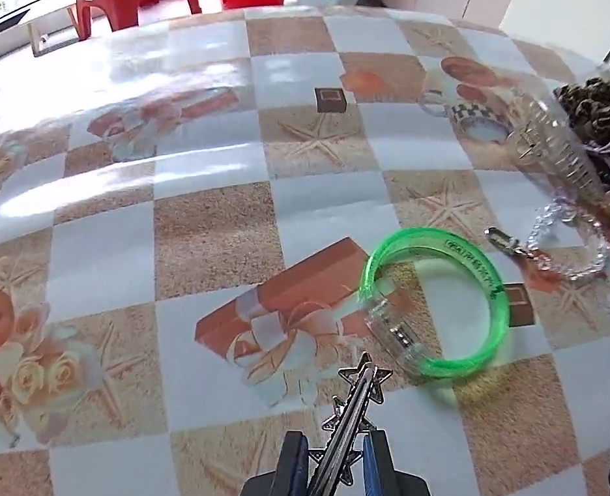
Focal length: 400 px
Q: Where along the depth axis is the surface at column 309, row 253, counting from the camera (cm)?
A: ~20 cm.
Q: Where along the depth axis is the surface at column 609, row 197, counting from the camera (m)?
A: ~0.24 m.
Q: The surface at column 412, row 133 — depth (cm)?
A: ~26 cm.
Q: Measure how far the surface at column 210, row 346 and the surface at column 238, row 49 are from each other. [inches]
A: ~9 in.
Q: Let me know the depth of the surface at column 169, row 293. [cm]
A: ~19 cm.
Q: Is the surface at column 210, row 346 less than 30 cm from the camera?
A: Yes.
